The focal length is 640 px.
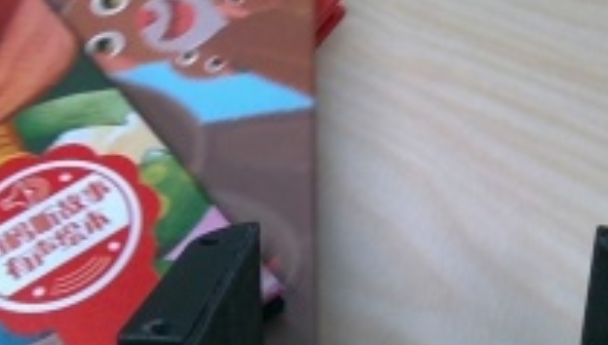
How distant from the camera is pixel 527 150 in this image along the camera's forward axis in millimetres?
165

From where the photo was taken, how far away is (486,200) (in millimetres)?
157

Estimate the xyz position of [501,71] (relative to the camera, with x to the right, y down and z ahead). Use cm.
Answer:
(5.7, -2.9, 18.1)

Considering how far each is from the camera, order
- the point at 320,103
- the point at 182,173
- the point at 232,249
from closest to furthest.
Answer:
the point at 232,249 → the point at 182,173 → the point at 320,103

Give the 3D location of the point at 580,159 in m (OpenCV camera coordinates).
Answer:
(0.073, -0.004, 0.162)

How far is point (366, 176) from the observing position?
0.537 feet

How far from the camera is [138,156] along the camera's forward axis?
129 mm

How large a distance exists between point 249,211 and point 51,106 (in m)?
0.048

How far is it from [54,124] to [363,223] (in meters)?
0.072

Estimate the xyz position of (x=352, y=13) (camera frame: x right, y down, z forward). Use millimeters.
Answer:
(15, -48, 198)

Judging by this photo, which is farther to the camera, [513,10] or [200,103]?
[513,10]

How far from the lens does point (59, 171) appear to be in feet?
0.419

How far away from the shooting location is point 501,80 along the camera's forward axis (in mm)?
179

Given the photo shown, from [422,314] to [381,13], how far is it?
0.099m

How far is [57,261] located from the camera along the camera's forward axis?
117 mm

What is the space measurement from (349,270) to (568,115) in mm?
76

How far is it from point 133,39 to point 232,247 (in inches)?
3.22

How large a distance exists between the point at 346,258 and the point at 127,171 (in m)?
0.054

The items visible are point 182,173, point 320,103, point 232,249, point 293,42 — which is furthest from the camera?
point 320,103

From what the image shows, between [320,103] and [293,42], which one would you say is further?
[320,103]

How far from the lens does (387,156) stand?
0.548ft

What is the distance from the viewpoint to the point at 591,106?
6.75 inches

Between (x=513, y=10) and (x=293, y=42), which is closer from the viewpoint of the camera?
(x=293, y=42)
